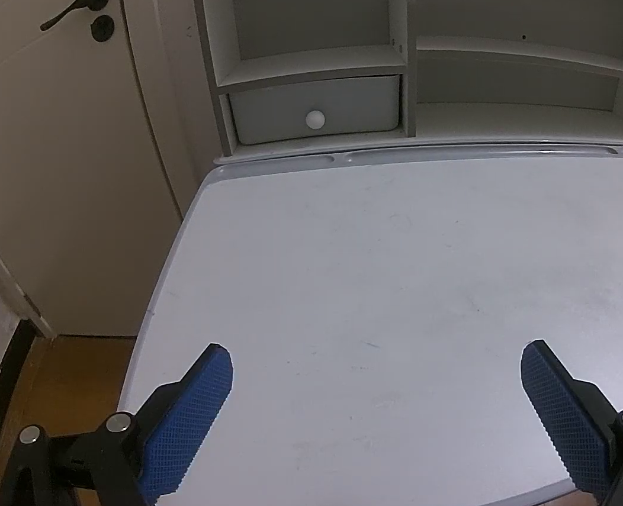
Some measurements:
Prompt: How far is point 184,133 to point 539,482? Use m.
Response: 0.713 m

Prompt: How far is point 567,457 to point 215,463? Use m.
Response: 0.187 m

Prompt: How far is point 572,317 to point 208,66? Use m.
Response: 0.465 m

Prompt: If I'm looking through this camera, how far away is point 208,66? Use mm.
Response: 398 mm

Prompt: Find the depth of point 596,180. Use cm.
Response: 33.9 cm

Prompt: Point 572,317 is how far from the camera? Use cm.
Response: 21.5 cm

